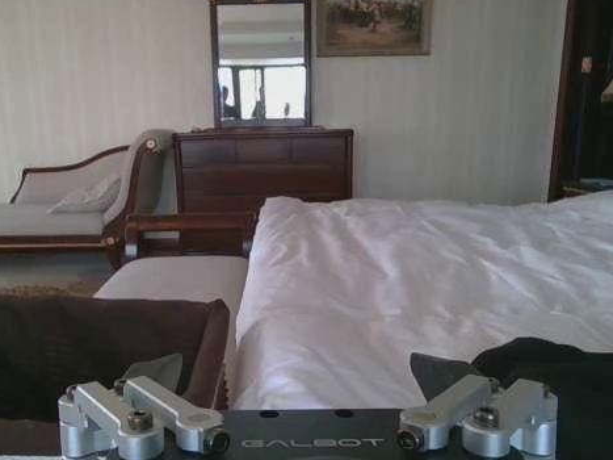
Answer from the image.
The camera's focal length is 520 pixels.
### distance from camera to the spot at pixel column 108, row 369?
Its depth is about 0.70 m.

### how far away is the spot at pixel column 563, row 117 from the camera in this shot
Somewhere near 3.78 m.

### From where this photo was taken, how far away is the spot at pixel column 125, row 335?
Its depth is about 0.69 m.

